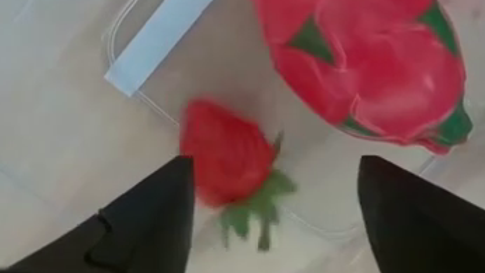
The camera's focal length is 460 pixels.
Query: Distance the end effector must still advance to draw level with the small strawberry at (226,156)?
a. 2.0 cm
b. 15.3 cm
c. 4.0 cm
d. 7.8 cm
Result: c. 4.0 cm
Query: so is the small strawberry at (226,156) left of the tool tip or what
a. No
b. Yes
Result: b. Yes
